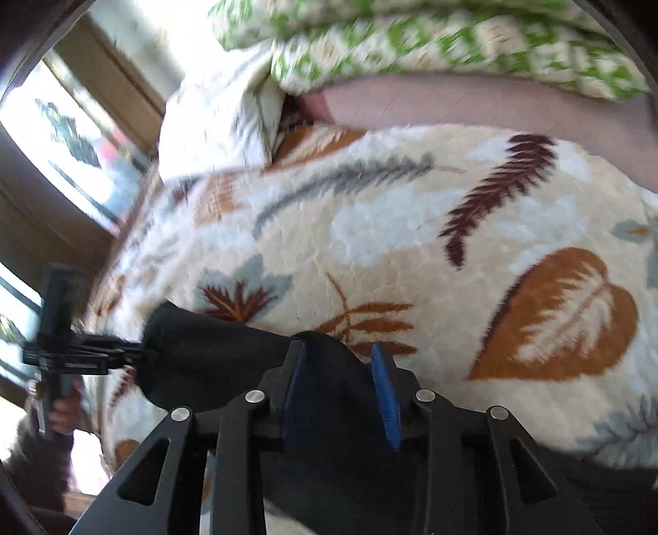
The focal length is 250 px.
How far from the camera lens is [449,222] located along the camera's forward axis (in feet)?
0.654

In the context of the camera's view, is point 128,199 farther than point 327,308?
Yes

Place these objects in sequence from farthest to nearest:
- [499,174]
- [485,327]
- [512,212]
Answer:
[499,174] → [512,212] → [485,327]

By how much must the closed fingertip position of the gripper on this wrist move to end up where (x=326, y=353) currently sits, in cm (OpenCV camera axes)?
(-0.7, 0.9, 3.0)

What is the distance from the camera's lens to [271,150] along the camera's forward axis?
1.194 ft

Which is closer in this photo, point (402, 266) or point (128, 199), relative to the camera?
point (402, 266)

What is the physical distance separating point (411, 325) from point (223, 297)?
0.657 ft

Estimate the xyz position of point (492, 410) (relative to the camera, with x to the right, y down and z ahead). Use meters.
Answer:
(0.052, 0.043, 0.065)

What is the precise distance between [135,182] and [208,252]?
0.923 metres

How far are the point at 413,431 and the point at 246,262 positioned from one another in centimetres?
25.4

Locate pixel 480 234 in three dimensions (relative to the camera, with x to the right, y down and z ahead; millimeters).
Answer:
(119, -40, 183)

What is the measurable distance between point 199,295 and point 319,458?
243 millimetres

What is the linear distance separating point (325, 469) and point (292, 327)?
0.121 metres

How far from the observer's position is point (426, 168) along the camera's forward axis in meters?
0.242

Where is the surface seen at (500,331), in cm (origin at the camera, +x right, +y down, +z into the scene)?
(11.3, 3.3, 14.5)

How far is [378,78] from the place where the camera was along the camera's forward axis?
9.81 inches

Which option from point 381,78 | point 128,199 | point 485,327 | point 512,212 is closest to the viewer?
point 485,327

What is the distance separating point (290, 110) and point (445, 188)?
0.322 metres

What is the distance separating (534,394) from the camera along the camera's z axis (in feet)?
0.379

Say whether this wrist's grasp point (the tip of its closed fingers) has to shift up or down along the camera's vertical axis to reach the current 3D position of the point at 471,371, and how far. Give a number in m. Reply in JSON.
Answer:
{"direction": "down", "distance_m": 0.022}

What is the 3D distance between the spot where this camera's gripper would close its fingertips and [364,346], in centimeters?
5.6

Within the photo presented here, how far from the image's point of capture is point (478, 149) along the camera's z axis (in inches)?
8.92

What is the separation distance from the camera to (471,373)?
0.142 meters

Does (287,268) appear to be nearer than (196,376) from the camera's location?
No

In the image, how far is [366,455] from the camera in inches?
4.62

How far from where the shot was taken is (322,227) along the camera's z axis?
0.253 m

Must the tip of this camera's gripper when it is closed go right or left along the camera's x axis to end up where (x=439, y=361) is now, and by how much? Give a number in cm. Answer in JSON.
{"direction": "right", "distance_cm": 6.8}
